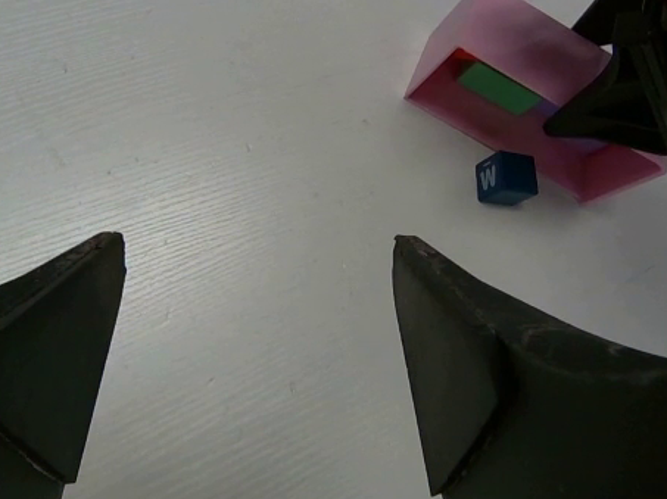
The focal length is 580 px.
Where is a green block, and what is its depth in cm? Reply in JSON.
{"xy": [496, 89], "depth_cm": 38.9}
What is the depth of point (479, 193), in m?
0.42
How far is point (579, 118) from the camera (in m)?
0.37
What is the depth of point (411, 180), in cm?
41.1
